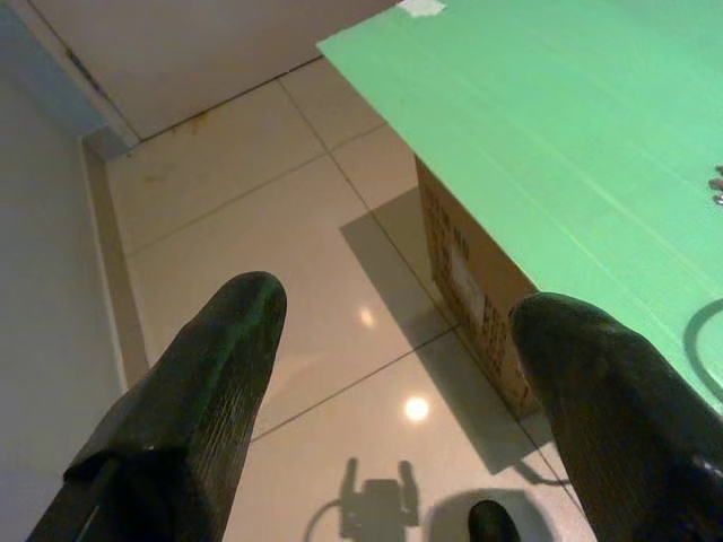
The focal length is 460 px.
The camera sees the surface at <144, 342> at a depth of 90.3cm.
The camera sees the surface at <513, 160> at a depth of 32.2cm.
The camera sees the surface at <619, 436> at a depth of 6.5cm.
The camera sees the surface at <526, 434> at a depth of 71.1cm.
The camera sees the surface at <366, 489> at a depth of 71.2cm.
The camera sees the surface at <633, 428> at a depth of 6.2cm.
A string stretched from the surface at <513, 160> to the surface at <619, 436> would measure 28.7cm.
